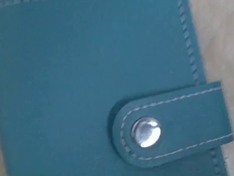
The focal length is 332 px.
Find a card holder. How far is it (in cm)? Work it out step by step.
Position in the image: (105, 145)
Edges: (5, 165), (229, 119)
Size in the image = √((229 - 5)² + (165 - 119)²) = 229 px
True size ≈ 7.6 cm
Distance from the camera = focal length · true size / size in the image = 332 · 7.6 / 229 = 11.0 cm
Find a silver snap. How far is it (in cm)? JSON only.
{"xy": [146, 132], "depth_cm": 10.7}
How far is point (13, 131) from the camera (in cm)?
10.5
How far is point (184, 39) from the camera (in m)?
0.117
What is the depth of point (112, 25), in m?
0.113
